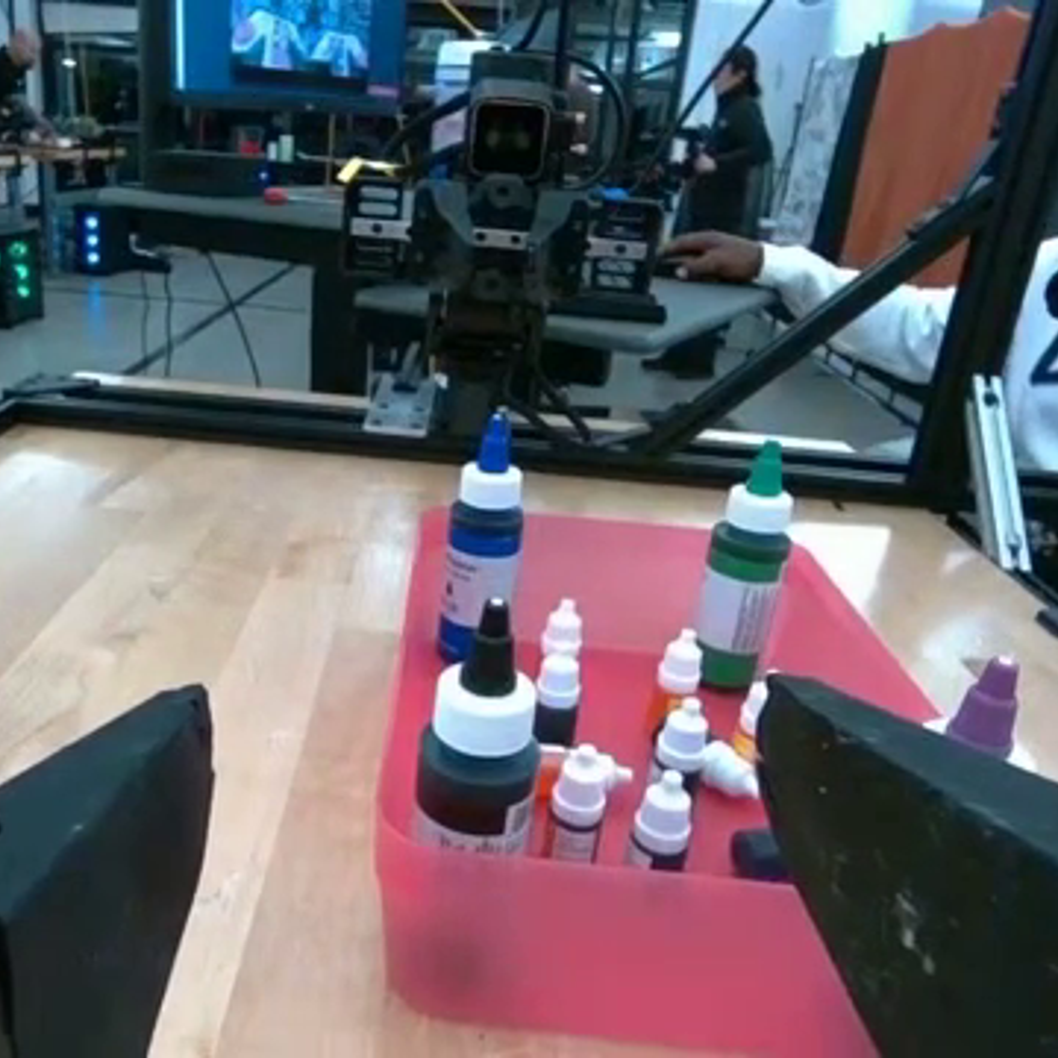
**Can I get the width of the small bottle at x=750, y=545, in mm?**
32 mm

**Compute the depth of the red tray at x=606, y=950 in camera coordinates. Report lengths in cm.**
25.7 cm

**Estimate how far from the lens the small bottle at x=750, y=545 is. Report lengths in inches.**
16.7 in

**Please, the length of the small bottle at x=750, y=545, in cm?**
12.0 cm

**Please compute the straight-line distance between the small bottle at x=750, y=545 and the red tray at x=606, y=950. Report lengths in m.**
0.224 m

